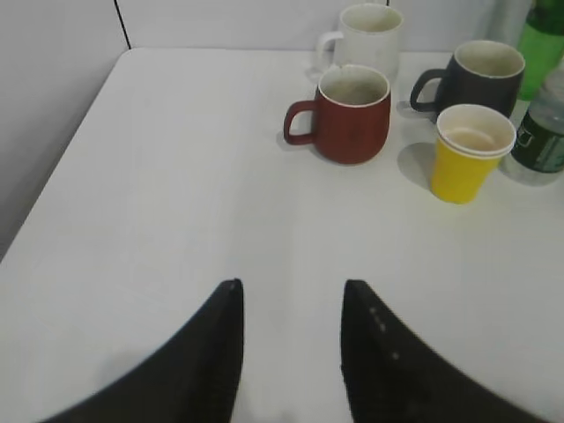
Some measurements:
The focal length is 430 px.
The straight-line distance between the gripper tips and the red cup at (349, 107) is 351 millimeters.
Aligning the TCP with the yellow paper cup at (477, 136) requires a shift to the right.
In the gripper's forward direction, the gap from the tips to the yellow paper cup at (477, 136) measures 342 millimeters.
